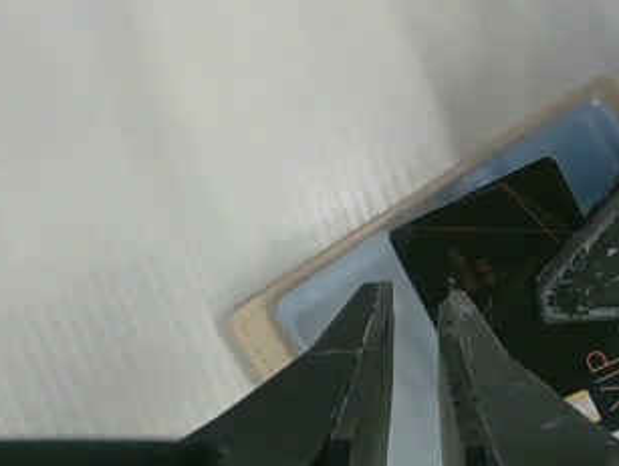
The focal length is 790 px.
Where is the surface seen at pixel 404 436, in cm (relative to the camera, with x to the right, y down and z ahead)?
(2.9, 6.1, 23.6)

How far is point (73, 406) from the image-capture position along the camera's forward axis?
0.707ft

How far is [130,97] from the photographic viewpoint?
22.9 centimetres

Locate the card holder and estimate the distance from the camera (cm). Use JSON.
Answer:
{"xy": [305, 309], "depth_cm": 23.4}

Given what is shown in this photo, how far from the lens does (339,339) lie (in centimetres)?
11.4

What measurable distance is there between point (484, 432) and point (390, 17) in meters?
0.195

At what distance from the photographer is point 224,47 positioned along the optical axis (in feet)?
0.781

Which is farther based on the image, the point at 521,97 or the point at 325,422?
the point at 521,97

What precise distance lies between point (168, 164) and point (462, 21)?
0.358 ft

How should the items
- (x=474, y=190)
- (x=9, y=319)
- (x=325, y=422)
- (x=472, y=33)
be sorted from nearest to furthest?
(x=325, y=422), (x=9, y=319), (x=474, y=190), (x=472, y=33)

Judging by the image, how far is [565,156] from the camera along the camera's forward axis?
0.840 feet

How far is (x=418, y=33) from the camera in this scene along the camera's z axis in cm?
25.5

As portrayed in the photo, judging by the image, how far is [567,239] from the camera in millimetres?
225

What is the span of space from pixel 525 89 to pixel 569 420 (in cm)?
19.7

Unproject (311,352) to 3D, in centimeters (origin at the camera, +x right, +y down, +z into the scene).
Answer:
(0.1, 1.6, 11.0)

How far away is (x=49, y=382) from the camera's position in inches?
8.46

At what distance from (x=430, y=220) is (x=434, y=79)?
0.050 meters

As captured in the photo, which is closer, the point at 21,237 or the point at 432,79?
the point at 21,237
